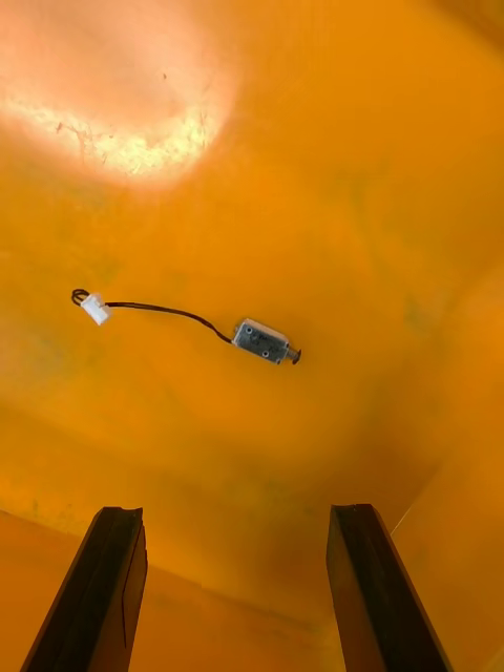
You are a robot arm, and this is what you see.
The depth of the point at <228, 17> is 5.6 in.
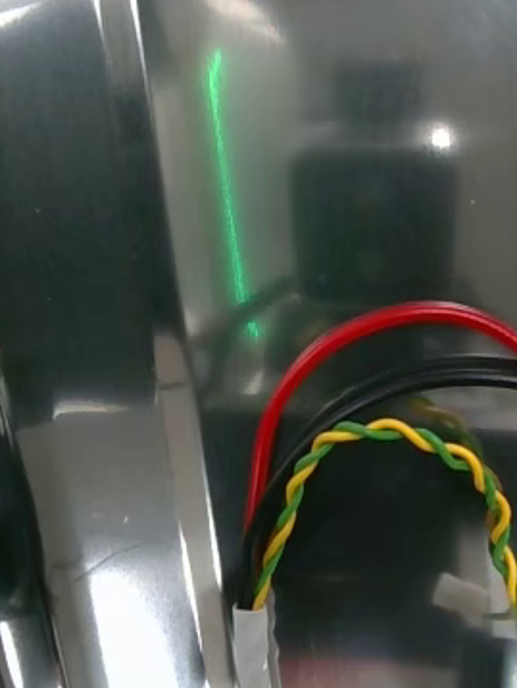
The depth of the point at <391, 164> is 3.8 in.
